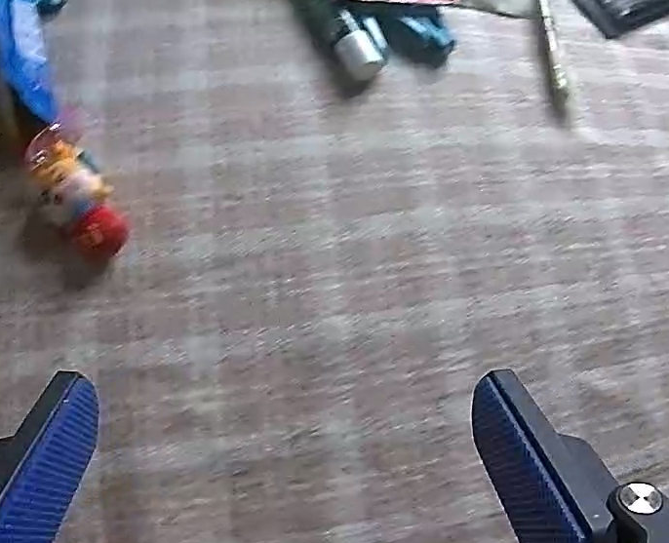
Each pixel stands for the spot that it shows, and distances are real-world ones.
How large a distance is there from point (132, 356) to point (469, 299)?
0.133 meters

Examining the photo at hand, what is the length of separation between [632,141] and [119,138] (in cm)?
25.4

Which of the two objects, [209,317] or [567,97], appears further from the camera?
[567,97]

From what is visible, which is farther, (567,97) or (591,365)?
(567,97)

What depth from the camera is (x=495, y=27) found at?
11.49 inches

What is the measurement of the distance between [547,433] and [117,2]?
0.266m

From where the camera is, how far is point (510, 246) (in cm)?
25.0

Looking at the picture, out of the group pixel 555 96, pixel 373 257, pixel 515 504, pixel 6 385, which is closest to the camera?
pixel 515 504

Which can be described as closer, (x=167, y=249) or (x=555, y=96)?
(x=167, y=249)

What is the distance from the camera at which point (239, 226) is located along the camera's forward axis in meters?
0.230

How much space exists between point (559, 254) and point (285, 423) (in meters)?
0.139

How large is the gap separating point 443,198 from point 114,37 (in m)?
0.167

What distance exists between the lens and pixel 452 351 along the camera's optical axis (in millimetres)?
230

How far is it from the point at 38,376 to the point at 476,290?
17.3 cm

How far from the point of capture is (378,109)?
0.260m

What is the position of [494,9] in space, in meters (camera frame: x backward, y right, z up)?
(-0.294, 0.090, 0.140)

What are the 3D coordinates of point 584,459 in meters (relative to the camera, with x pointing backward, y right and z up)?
(-0.089, 0.041, -0.031)

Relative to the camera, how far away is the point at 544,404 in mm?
229

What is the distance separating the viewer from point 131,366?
205mm

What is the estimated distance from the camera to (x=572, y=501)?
7.8 centimetres

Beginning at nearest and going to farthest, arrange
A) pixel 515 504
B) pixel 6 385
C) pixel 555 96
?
pixel 515 504, pixel 6 385, pixel 555 96

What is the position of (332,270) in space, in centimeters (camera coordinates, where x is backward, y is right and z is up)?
(-23.2, -0.1, 0.0)

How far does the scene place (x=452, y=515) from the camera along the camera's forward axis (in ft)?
0.685
